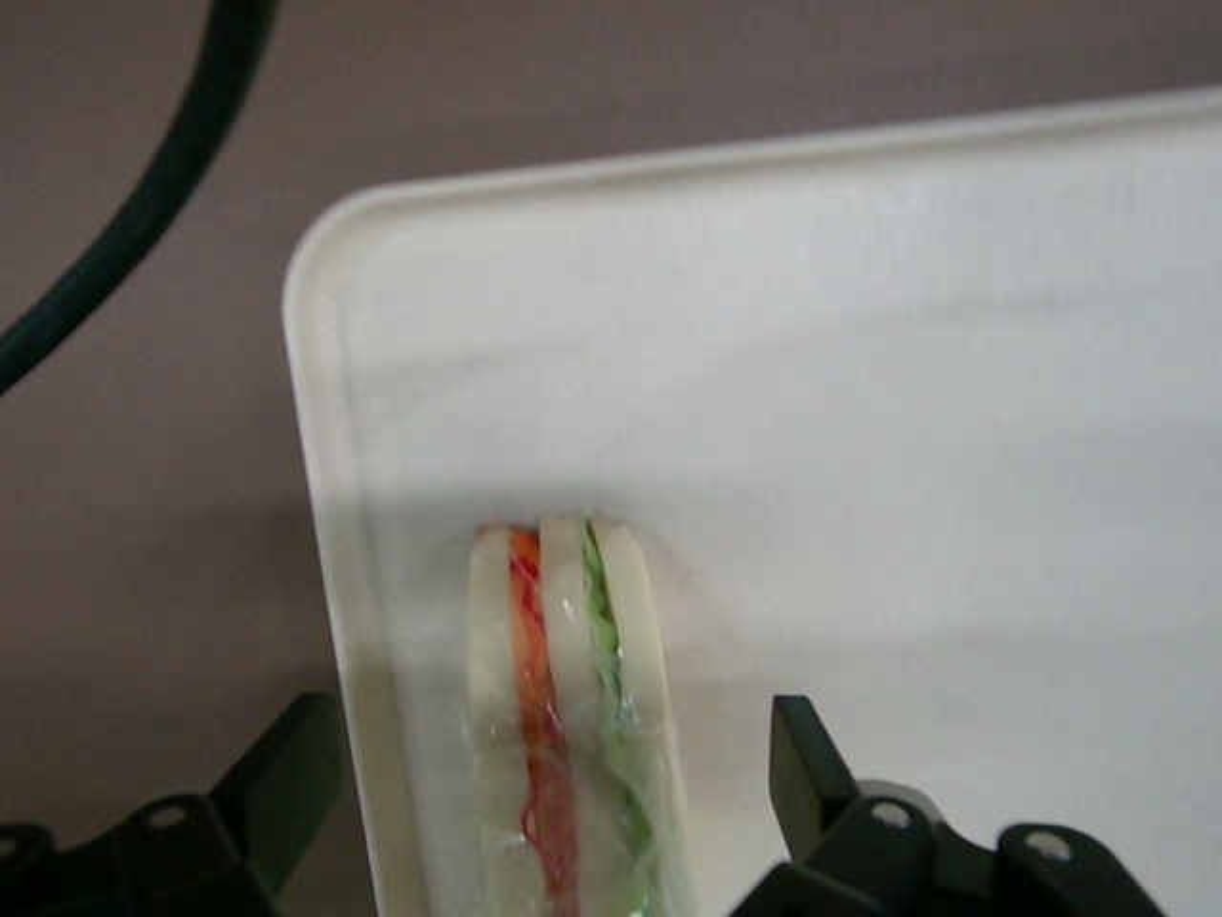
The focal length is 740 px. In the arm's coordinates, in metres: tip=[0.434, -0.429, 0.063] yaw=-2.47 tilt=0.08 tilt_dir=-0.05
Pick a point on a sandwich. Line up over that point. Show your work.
Sandwich: pixel (569, 736)
Where the gripper would land: (571, 670)
Offset right in the image: about 0.000 m
Offset up in the image: about -0.015 m
Image right, in the arm's axes = (cos(yaw), sin(yaw)) = (cos(-2.47), sin(-2.47)) = (-0.783, -0.622)
Image up, in the arm's axes = (-sin(yaw), cos(yaw)) = (0.622, -0.783)
Move = offset right * image right + offset up * image up = 0.000 * (-0.783, -0.622) + (-0.015) * (0.622, -0.783) = (-0.009, 0.012) m
Goal = tip + move = (0.434, -0.429) + (-0.009, 0.012) = (0.425, -0.417) m
Distance to move = sqrt((-0.009)^2 + 0.012^2) = 0.015 m
Lined up to begin with (within 0.02 m)? 0.015 < 0.02, so yes
